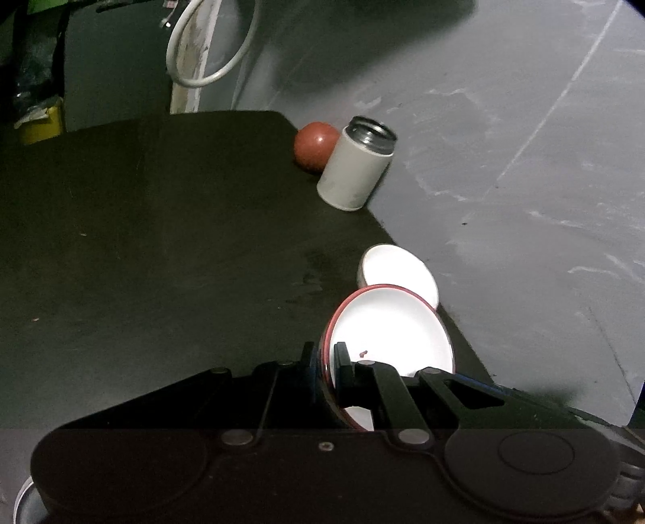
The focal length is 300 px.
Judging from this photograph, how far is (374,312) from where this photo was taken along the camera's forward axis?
0.180m

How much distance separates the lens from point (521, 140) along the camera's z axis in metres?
0.217

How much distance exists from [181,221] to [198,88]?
51.9 cm

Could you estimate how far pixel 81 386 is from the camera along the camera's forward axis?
0.501ft

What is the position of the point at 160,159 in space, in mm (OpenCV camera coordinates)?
(-203, -147, 307)

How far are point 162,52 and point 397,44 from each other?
83.4 cm

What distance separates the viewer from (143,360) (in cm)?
18.6

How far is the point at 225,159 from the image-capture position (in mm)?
347

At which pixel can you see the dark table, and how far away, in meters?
(141, 250), 0.235 meters

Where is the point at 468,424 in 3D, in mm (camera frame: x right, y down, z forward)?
(36, 37, 63)

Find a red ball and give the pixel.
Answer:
[315,147]

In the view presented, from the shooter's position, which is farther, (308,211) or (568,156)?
(308,211)

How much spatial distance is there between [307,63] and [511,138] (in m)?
0.352

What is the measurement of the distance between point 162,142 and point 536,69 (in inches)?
17.26

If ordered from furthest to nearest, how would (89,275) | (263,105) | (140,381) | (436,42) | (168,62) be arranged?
(263,105) > (168,62) > (436,42) > (89,275) > (140,381)

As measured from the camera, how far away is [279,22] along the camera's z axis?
1.368ft

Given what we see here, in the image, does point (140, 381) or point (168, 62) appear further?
point (168, 62)

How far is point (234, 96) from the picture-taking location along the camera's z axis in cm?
62.0

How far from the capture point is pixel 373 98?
13.25 inches
